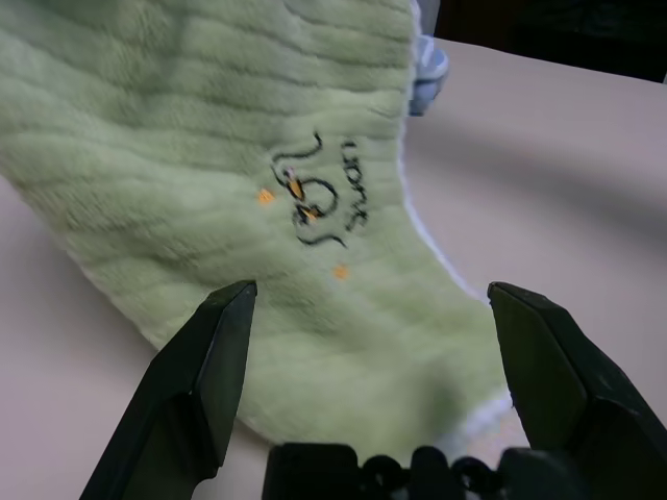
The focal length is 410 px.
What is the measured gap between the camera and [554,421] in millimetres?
86

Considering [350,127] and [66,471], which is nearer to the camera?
[66,471]

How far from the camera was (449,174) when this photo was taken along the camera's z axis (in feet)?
0.96

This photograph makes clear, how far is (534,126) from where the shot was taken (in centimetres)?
37.8

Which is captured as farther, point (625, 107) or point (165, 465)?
point (625, 107)

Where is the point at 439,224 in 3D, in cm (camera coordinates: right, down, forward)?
(6.3, -1.9, 24.5)

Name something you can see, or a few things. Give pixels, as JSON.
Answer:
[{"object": "small dark logo", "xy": [312, 198]}]

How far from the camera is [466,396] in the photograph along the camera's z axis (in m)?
0.16

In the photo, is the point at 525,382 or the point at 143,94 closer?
the point at 525,382

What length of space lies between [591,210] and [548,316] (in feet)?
0.73

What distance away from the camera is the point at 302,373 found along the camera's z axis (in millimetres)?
156

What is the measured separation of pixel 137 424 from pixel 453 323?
14.9 centimetres

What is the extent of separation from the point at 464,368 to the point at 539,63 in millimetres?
544

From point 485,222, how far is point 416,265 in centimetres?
7.5

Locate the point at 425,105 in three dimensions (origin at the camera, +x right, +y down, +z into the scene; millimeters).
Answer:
(88, -144, 389)

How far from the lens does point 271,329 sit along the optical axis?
0.16 m

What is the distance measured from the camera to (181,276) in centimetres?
14.8

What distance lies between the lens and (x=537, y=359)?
0.10m
